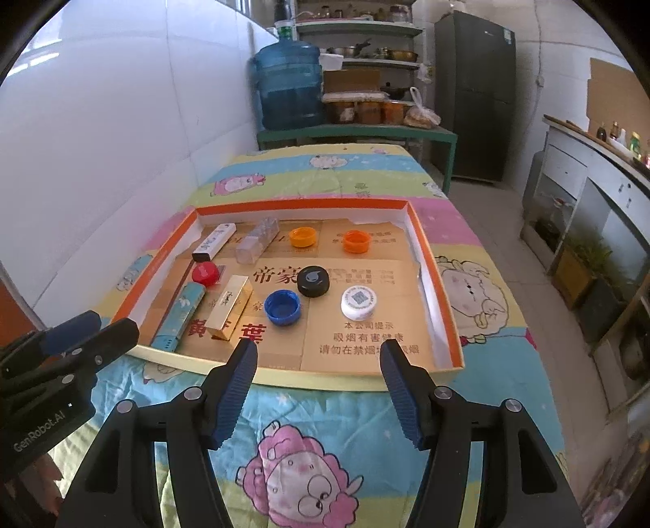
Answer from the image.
[INFO] the point at (153, 366) z-depth: 18 centimetres
[INFO] depth reading for the cartoon-print cloth at (301, 463): 13 centimetres
[INFO] depth of the gold box at (228, 306): 20 centimetres
[INFO] the orange-rimmed cardboard tray at (447, 321) z-depth: 17 centimetres
[INFO] depth reading for the point at (410, 116): 82 centimetres
[INFO] the point at (269, 436)/the point at (368, 290) closer to camera: the point at (269, 436)
[INFO] the point at (495, 129) depth beyond the point at (215, 426): 130 centimetres
